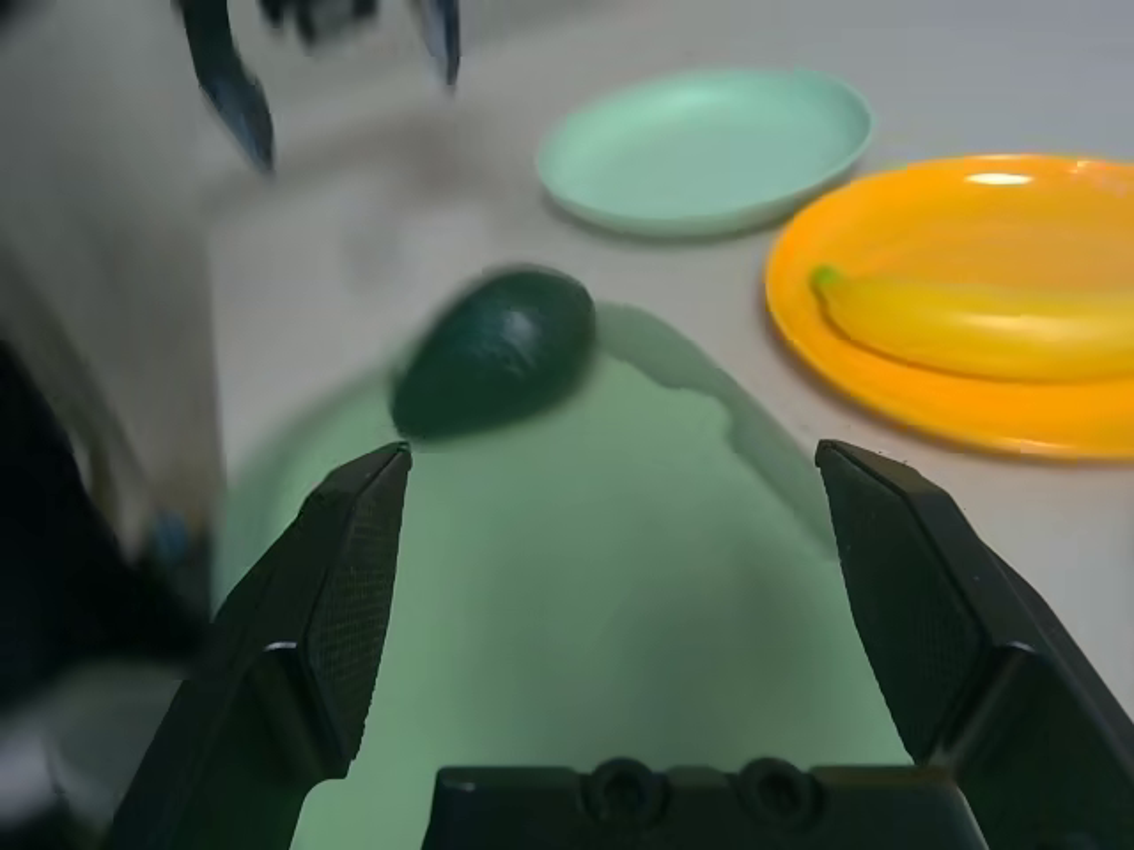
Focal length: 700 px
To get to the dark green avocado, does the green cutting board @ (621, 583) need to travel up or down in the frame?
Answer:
Up.
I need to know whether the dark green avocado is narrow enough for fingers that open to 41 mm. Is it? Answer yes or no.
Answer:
No.
